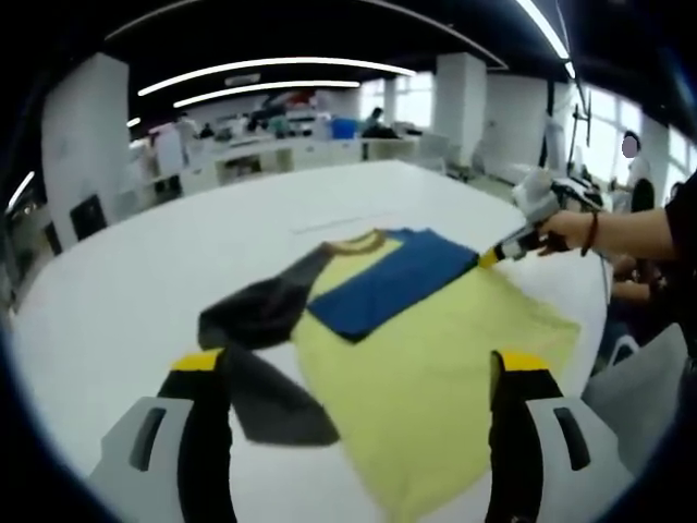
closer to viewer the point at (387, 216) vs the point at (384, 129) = point at (387, 216)
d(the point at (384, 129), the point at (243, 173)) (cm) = 307
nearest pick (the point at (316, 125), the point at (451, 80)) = point at (316, 125)
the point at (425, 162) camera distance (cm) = 244
